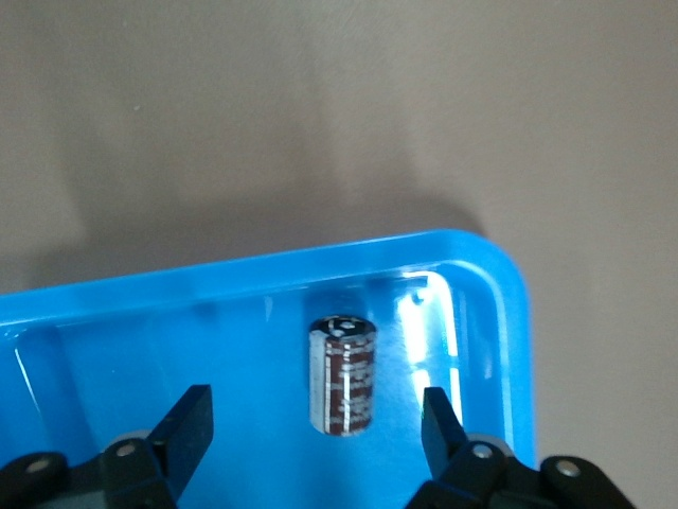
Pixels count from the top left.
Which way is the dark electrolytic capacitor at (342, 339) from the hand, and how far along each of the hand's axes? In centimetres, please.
right 1.0, up 2.8, forward 0.8
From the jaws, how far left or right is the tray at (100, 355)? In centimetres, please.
left 10.9
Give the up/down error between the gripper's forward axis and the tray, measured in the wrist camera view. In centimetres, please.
up 1.1
